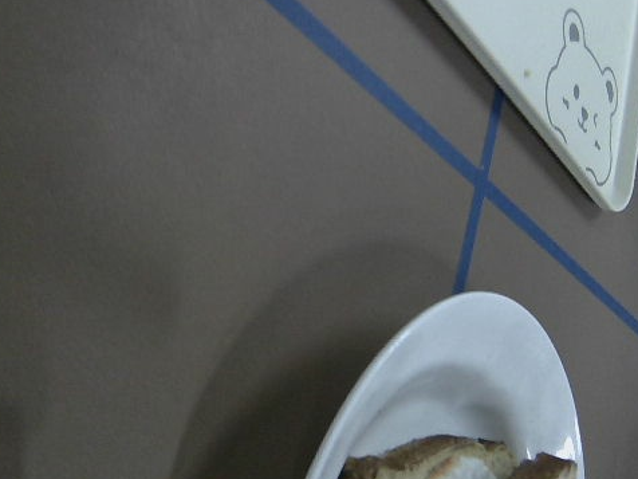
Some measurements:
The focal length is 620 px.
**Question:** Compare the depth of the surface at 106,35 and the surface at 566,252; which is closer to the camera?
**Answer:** The surface at 106,35, by the look of it.

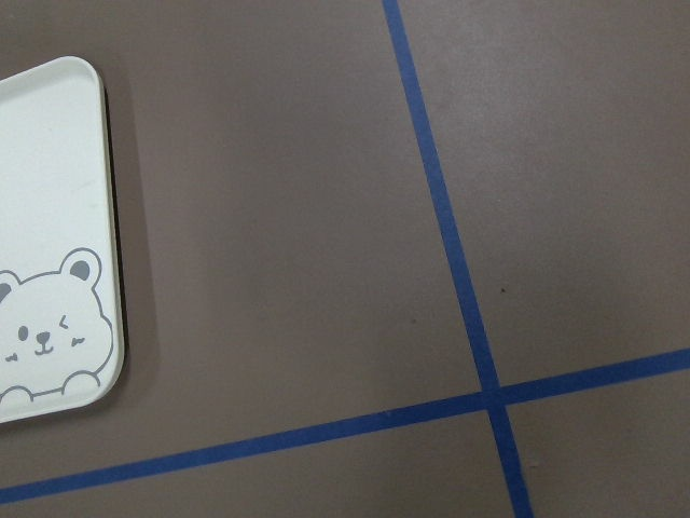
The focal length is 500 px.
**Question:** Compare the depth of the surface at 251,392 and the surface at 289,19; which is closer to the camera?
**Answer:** The surface at 251,392, by the look of it.

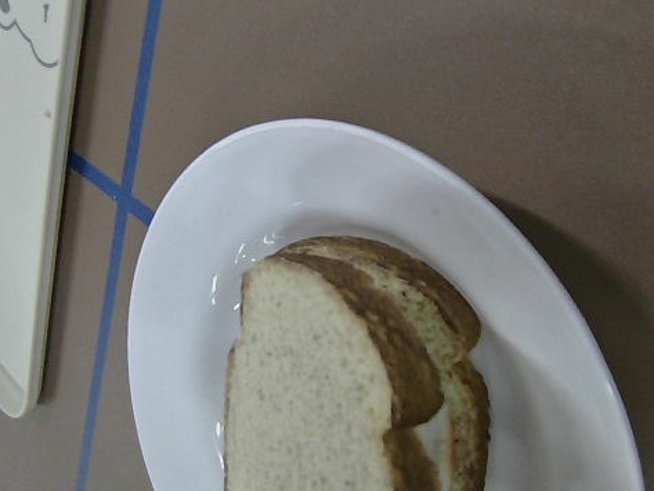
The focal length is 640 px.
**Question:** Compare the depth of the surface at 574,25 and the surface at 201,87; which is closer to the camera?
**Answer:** The surface at 574,25, by the look of it.

